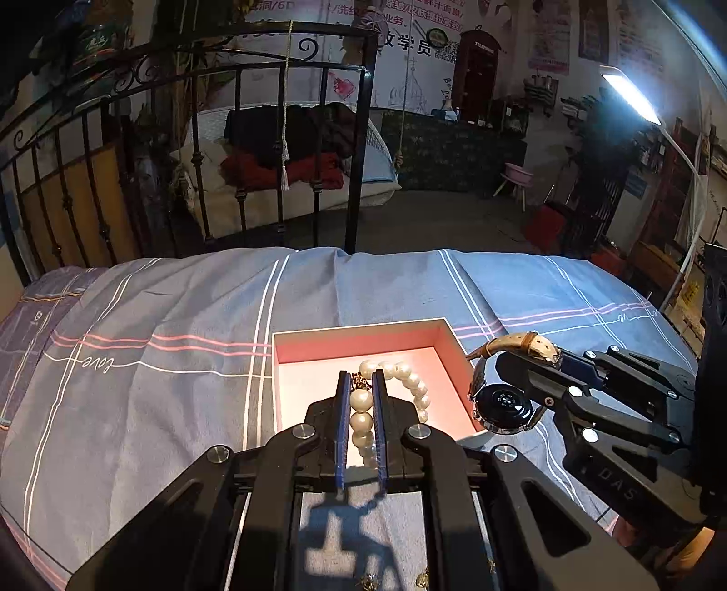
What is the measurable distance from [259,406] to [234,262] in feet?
0.85

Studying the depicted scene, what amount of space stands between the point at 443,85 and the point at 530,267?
2767 millimetres

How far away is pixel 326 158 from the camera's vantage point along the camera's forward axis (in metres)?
1.26

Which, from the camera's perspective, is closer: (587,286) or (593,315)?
(593,315)

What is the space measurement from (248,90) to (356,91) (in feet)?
3.10

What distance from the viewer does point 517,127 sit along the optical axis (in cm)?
238.0

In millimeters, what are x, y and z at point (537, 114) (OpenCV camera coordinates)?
(2026, -2217, 2181)

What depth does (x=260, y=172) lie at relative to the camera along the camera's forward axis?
3.691 ft

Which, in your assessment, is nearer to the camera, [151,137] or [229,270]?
[229,270]

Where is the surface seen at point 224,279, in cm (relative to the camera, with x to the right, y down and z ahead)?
(-21.0, -4.1, 38.6)

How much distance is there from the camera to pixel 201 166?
1121 millimetres

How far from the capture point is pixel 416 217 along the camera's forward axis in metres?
1.94

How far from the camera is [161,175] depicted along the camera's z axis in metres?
1.50

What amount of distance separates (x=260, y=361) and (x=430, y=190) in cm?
257.5

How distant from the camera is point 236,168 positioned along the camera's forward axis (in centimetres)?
113.7

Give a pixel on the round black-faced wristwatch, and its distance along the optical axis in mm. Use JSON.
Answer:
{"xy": [505, 404], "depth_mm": 138}

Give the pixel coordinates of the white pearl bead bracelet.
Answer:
(400, 386)

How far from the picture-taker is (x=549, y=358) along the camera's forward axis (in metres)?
0.12

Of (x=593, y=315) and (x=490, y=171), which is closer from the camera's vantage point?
(x=593, y=315)
